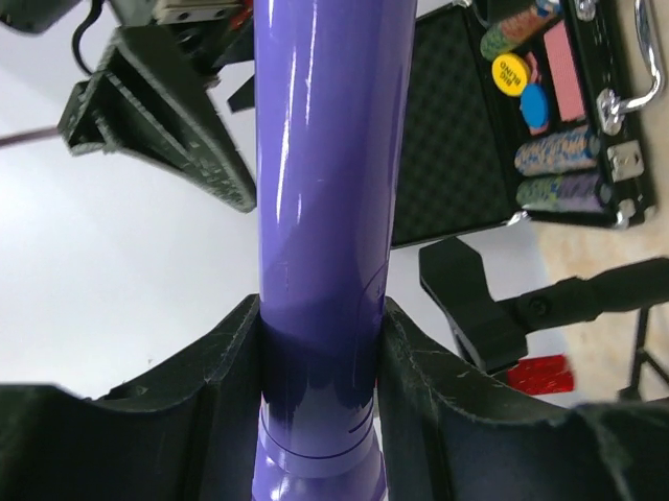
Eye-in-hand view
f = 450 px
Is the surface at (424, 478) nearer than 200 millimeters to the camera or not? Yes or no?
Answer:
yes
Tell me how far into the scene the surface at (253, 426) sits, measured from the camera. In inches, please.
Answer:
4.5 inches
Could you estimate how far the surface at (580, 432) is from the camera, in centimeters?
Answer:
3.7 centimeters
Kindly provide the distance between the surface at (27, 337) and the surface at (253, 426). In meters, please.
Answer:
0.854 meters
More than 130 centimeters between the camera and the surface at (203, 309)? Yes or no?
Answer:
no
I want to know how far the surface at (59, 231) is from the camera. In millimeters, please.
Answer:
749 millimeters
